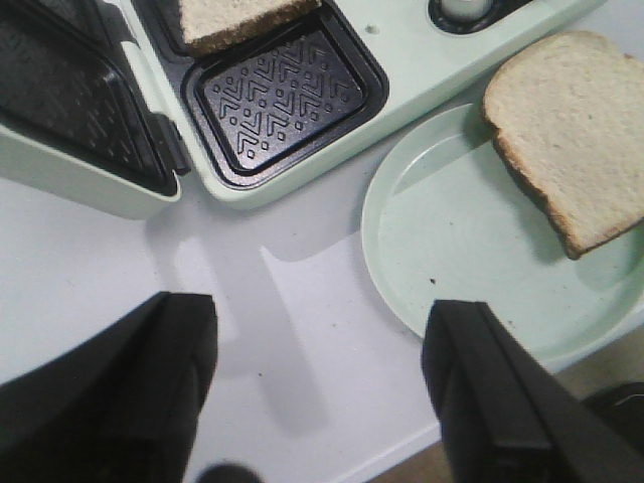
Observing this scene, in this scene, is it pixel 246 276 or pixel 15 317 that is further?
pixel 15 317

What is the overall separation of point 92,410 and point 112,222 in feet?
1.256

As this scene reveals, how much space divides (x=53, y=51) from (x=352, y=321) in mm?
253

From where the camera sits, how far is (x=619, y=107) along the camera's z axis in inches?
13.44

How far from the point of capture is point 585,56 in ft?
1.160

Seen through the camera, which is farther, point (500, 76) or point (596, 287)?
point (500, 76)

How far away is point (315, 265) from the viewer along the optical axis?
14.82 inches

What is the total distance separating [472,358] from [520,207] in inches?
11.33

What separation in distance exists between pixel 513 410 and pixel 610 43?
35.8 centimetres

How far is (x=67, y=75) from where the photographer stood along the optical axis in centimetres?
28.1

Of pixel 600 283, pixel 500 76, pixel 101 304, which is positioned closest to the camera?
pixel 600 283

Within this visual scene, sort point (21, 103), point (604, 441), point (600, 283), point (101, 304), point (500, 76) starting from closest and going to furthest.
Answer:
1. point (604, 441)
2. point (21, 103)
3. point (600, 283)
4. point (500, 76)
5. point (101, 304)

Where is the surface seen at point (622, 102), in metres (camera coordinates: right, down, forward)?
(0.204, -0.081, 0.342)

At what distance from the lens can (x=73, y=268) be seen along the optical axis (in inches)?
16.59

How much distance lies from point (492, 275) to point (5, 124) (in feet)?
0.965

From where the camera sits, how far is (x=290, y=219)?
392 mm

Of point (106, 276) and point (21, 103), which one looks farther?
point (106, 276)

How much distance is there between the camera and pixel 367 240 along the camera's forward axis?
35.3 centimetres

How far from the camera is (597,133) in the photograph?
340 mm

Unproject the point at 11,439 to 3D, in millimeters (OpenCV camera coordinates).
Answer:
(-39, 27, 63)

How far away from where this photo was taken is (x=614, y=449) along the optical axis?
7.1cm

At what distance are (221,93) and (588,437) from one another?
348mm

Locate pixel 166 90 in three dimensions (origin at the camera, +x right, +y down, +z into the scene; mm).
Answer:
(-119, -100, 380)
